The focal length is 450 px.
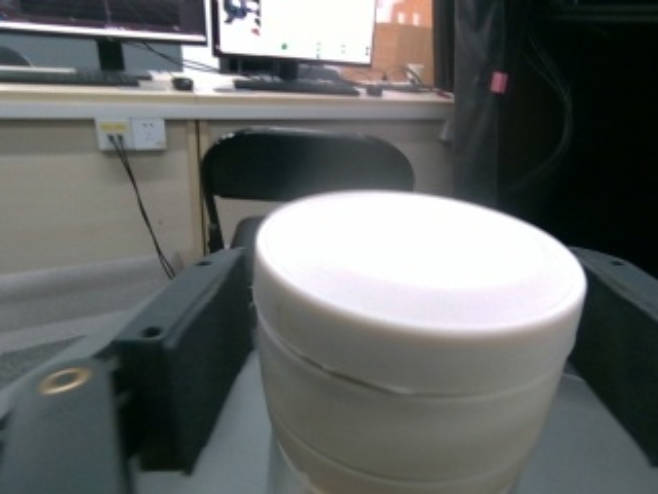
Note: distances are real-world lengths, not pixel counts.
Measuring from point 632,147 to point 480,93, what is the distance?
0.472 m

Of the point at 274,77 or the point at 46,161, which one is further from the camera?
the point at 274,77

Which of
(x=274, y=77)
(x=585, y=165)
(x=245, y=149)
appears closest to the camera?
(x=245, y=149)

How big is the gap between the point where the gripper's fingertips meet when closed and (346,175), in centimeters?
87.5

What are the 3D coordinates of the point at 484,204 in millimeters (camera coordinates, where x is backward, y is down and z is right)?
(-1491, -143, 530)

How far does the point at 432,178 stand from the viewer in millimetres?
1837

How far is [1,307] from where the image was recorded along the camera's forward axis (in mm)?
1357

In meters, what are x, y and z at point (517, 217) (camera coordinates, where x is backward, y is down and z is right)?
(-1.498, -0.103, 0.648)

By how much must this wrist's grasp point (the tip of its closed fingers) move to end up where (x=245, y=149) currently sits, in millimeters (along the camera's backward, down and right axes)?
(-817, -207, -186)

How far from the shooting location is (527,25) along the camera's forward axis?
130.3 cm

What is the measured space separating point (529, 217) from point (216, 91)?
43.44 inches

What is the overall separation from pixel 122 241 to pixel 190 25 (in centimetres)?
77.5

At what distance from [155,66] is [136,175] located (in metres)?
0.575

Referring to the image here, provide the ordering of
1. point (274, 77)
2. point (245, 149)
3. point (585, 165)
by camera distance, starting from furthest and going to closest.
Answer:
1. point (274, 77)
2. point (585, 165)
3. point (245, 149)

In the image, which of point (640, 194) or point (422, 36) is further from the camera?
point (422, 36)

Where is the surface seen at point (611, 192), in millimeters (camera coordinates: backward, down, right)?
(-1220, -156, 809)

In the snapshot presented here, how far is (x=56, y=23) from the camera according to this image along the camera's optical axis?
1414 mm

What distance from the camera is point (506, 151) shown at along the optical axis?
57.34 inches

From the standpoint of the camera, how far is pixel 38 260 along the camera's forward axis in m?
1.350

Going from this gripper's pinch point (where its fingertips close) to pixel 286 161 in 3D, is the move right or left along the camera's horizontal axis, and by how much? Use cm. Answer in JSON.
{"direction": "left", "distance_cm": 10.4}

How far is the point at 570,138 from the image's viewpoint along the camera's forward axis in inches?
51.33

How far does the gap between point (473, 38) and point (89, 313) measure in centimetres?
148.2

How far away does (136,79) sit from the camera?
147.6 cm

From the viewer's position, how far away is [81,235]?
4.498 feet

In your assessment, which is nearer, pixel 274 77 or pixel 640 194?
pixel 640 194

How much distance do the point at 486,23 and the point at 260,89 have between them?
763 millimetres
